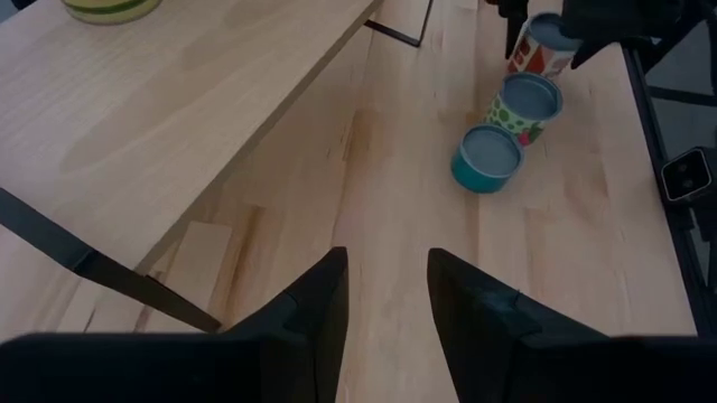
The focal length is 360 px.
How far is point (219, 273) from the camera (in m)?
0.31
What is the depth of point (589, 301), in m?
0.32
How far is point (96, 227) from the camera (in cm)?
16.8
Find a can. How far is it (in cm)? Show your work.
Location: (543, 52)
Edges: (520, 37), (571, 59)
Apparent span = √((571 - 520)² + (59 - 37)²) = 56 px
Real span ≈ 6.0 cm
Depth = focal length · real span / apparent span = 360 · 6.0 / 56 = 38.6 cm
